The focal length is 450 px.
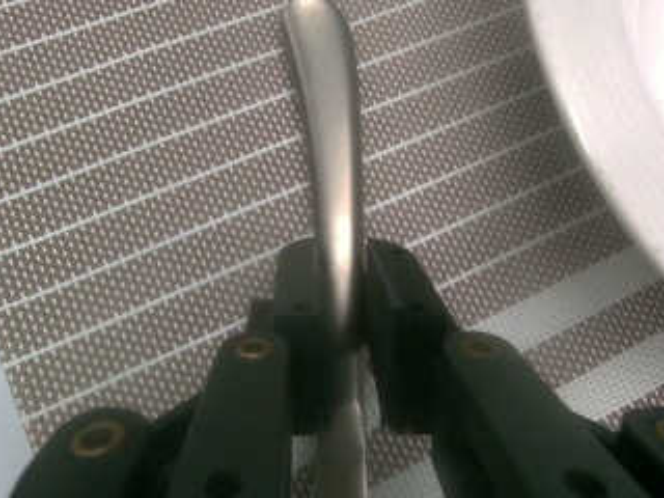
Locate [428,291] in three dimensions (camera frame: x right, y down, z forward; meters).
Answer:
(0.017, 0.007, 0.079)

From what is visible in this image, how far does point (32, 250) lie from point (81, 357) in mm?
29

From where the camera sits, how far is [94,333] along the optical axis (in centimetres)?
10.0

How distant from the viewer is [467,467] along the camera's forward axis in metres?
0.066

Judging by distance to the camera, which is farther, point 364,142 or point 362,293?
point 364,142

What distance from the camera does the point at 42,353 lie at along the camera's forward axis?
0.098 metres

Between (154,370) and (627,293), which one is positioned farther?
(627,293)

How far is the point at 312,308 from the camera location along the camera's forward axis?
74 millimetres

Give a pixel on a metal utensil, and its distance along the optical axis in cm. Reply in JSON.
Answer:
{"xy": [330, 125], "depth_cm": 10.5}

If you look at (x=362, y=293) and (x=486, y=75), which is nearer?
(x=362, y=293)

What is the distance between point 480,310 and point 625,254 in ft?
0.144

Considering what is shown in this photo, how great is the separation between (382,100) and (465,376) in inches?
3.25

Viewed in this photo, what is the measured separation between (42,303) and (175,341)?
0.105ft

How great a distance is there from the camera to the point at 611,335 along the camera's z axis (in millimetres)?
120

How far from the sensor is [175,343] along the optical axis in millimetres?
103

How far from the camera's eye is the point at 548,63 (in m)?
0.092

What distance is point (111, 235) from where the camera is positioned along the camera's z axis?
0.105 m

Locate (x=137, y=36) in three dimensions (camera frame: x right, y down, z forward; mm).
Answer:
(-51, -56, 115)
